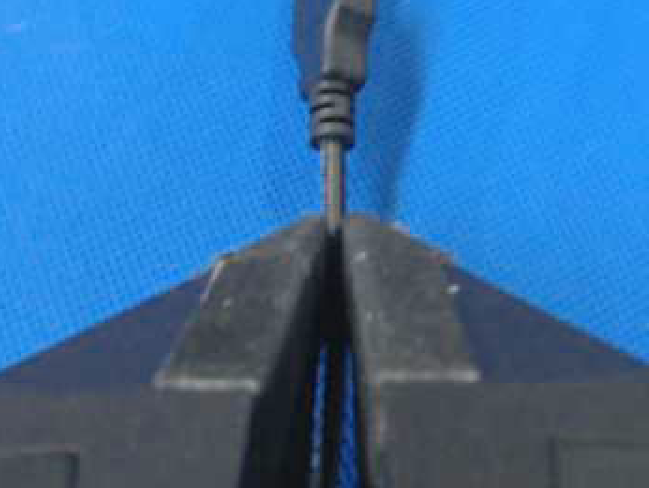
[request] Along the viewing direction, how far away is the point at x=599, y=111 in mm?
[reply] Approximately 190 mm.
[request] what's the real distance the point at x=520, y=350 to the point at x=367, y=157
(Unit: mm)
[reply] Approximately 83 mm.
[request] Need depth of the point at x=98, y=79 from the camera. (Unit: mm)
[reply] Approximately 187 mm.
